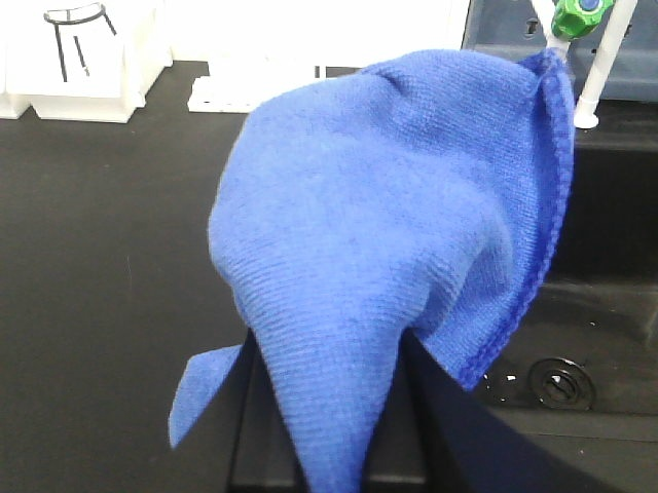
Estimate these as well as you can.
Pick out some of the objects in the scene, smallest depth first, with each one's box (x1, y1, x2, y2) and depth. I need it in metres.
- white plastic container: [170, 0, 469, 112], 0.697 m
- white plastic container: [7, 1, 172, 122], 0.727 m

